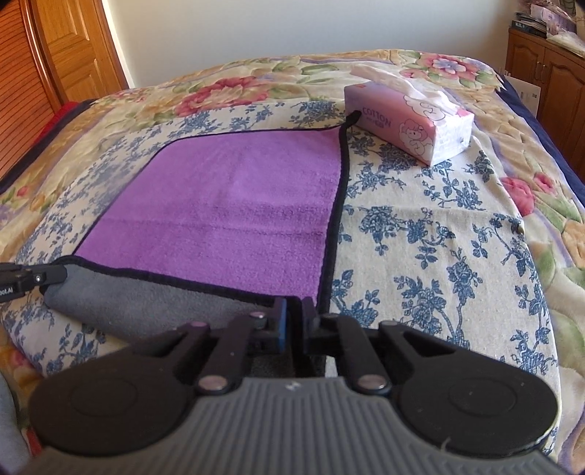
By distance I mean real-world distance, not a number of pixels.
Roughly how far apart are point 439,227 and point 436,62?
64.6 centimetres

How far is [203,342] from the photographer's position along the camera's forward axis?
75mm

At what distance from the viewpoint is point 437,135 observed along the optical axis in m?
0.22

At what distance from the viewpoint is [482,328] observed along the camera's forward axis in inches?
5.40

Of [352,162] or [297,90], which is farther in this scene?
[297,90]

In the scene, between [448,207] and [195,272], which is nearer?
[195,272]

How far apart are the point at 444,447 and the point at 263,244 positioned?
181 millimetres

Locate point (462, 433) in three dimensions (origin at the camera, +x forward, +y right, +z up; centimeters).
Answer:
(3.4, 3.2, -3.7)

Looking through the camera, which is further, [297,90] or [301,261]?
[297,90]

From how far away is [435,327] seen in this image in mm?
144

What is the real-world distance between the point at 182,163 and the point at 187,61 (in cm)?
147.9

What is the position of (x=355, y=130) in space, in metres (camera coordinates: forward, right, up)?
(0.318, 0.078, 0.138)

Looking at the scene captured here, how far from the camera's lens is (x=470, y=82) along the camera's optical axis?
0.48 meters

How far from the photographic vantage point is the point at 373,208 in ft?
0.69

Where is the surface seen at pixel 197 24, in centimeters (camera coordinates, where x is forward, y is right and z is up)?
(109.2, -54.7, 121.5)

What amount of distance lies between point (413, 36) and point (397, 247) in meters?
1.42

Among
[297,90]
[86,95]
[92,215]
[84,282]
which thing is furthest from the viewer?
[86,95]

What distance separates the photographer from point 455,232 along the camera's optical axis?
189 millimetres

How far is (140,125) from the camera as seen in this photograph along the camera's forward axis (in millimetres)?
494

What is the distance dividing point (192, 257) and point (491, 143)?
41.4cm

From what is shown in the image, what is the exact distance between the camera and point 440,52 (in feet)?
3.31

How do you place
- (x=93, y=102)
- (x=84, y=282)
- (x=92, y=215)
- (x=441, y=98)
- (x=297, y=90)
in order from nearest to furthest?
1. (x=84, y=282)
2. (x=441, y=98)
3. (x=92, y=215)
4. (x=297, y=90)
5. (x=93, y=102)

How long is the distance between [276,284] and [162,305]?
0.253 feet
